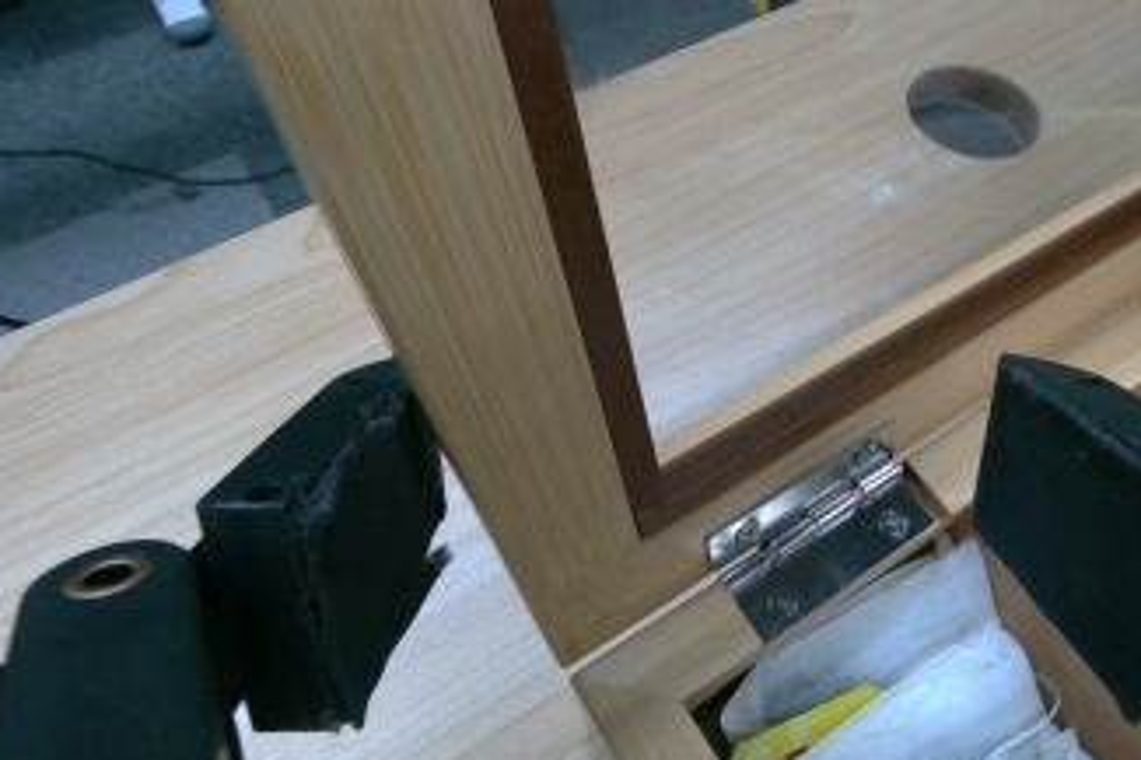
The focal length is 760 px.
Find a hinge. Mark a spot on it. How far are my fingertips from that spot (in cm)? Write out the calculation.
Where the fingertips would meet: at (725, 434), depth ≈ 11.2 cm
Hinge: at (789, 555), depth ≈ 12.4 cm
Ahead = object depth - fingertip depth = 12.4 - 11.2 = 1.2 cm
Right of the fingertips ≈ 1.2 cm
Down from the fingertips ≈ 2.0 cm
Total distance = √(ahead² + right² + down²) = √(1.2² + 1.2² + 2.0²) = 2.6 cm
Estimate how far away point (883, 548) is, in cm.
12.6
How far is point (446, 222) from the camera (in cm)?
6.3
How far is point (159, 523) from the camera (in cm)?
19.6
